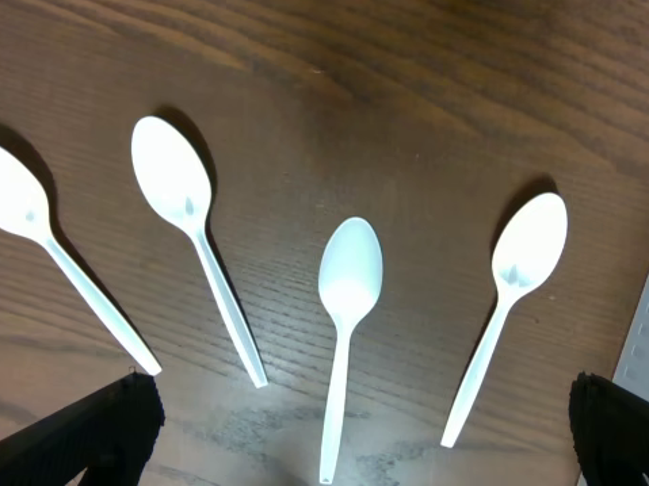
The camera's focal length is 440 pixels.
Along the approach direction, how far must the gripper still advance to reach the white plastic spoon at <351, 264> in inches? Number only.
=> 6.1
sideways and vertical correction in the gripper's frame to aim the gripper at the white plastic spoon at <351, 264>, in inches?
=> left by 0.2, down by 2.1
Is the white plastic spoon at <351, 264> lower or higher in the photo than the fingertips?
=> higher
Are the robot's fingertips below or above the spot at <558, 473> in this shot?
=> above
